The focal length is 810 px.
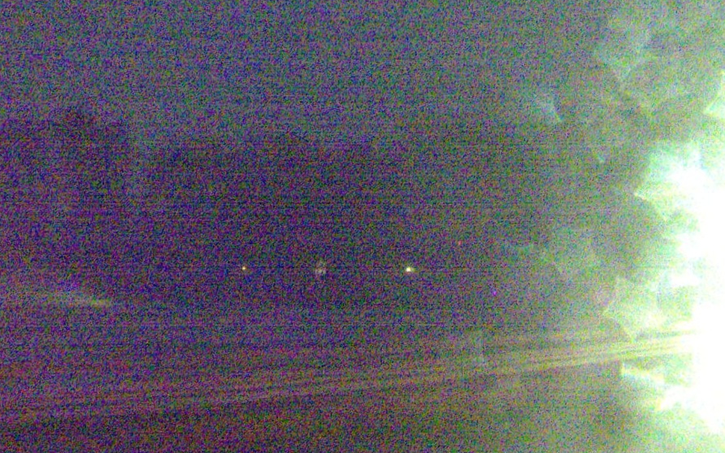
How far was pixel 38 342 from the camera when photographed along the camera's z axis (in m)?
45.0

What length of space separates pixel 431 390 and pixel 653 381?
4.73 meters

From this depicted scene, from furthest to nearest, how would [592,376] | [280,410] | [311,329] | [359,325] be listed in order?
[359,325] > [311,329] > [592,376] > [280,410]

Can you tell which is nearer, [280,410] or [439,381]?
[280,410]

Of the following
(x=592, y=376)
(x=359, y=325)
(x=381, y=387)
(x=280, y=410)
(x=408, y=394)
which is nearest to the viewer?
(x=280, y=410)

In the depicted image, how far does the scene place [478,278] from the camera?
2030 cm

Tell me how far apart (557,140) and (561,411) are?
11.7 m

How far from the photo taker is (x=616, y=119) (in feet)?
160

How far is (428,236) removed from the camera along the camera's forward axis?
21467mm

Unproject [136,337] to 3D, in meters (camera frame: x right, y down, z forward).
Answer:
(-14.20, 6.71, 50.77)

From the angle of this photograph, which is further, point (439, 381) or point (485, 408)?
point (439, 381)

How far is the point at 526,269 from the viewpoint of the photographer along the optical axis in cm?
2071

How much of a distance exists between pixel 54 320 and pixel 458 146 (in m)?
52.3

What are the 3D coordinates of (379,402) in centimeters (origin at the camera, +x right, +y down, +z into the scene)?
(21, 194, 916)

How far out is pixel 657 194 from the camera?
2774cm

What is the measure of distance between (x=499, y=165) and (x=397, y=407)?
11527mm

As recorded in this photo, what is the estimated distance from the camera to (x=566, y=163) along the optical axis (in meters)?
21.1

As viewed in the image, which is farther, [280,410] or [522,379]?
[522,379]

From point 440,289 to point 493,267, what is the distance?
1.41 meters

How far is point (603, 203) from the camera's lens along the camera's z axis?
178 ft

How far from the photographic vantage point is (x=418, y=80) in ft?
7.57

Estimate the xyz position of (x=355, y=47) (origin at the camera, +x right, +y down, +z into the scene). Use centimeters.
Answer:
(-1, -39, 185)

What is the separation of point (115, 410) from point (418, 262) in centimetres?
1243
